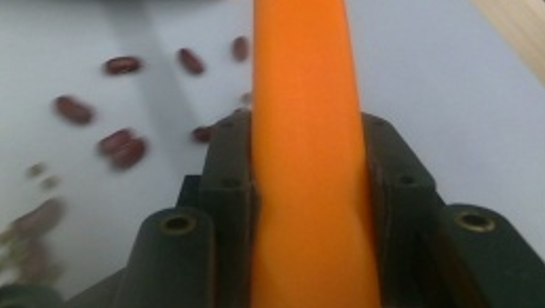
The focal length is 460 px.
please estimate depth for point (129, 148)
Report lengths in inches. 7.1
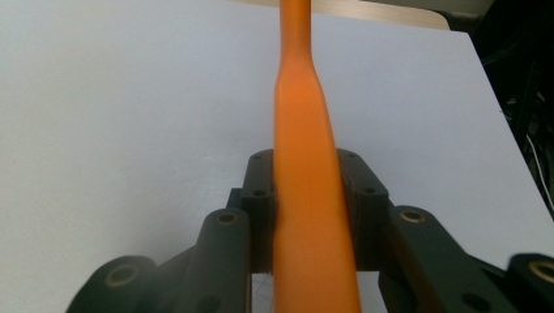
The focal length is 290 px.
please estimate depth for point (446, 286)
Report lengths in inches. 1.9
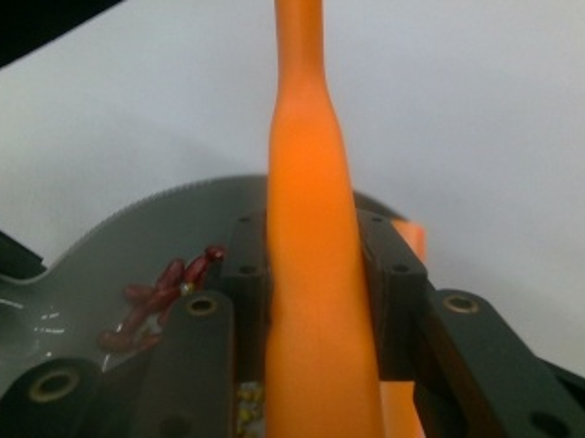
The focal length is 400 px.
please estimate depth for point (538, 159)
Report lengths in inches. 8.6
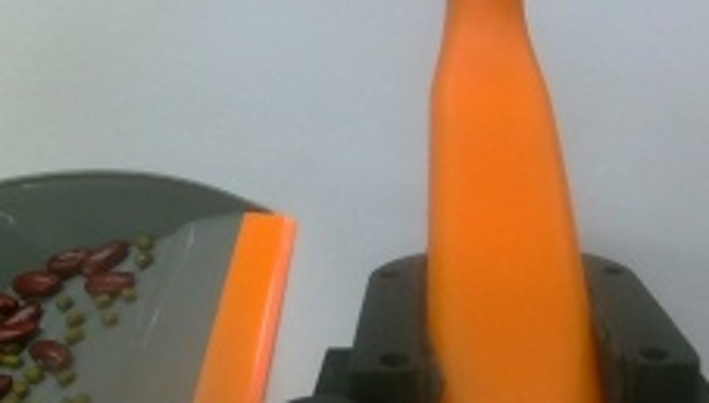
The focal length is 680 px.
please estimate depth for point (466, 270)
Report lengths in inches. 3.7
